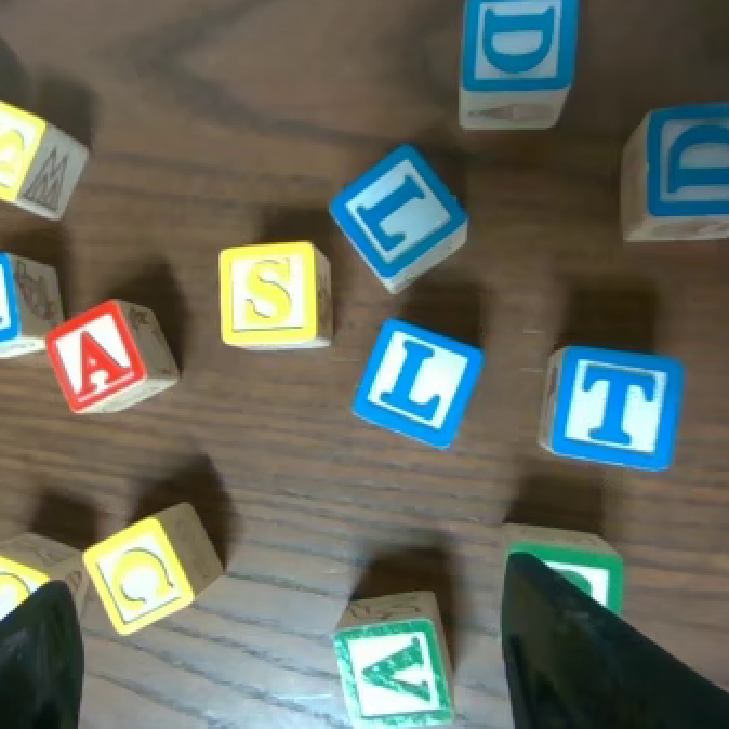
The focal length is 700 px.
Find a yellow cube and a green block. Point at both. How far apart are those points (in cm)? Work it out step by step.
Yellow cube: at (273, 275), depth ≈ 21.4 cm
Green block: at (394, 676), depth ≈ 20.0 cm
Offset across the image ≈ 12.1 cm
Depth offset = 21.4 - 20.0 = 1.4 cm
Total distance = sqrt(offset across the image^2 + depth offset^2) = sqrt(12.1^2 + 1.4^2) = 12.2 cm
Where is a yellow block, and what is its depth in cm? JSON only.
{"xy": [5, 130], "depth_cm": 23.9}
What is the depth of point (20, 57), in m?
0.27
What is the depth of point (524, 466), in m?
0.22
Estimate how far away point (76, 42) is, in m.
0.27
